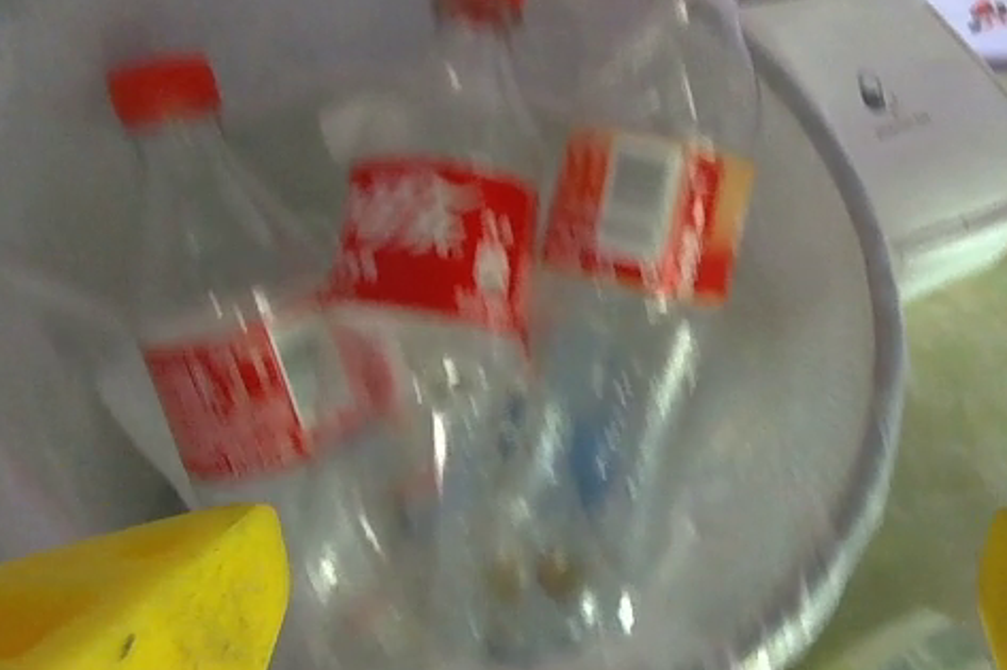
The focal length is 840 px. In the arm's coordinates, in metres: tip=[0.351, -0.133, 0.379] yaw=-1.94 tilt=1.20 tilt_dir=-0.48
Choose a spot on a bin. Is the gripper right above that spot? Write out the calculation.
Bin: at (861, 341)
Going straight down, the gripper lands at: (509, 656)
Gap right in the picture ≈ 0.090 m
Gap up in the picture ≈ 0.086 m
Picture right, in the arm's axes = (cos(yaw), sin(yaw)) = (cos(-1.94), sin(-1.94)) = (-0.361, -0.933)
Picture up, in the arm's axes = (-sin(yaw), cos(yaw)) = (0.933, -0.361)
Move = gap right × picture right + gap up × picture up = 0.090 × (-0.361, -0.933) + 0.086 × (0.933, -0.361) = (0.048, -0.115) m
Goal = tip + move = (0.351, -0.133) + (0.048, -0.115) = (0.399, -0.248) m
Distance to move = √(0.048² + (-0.115)²) = 0.125 m
Lined up (within 0.02 m)? 0.125 ≥ 0.02, so no
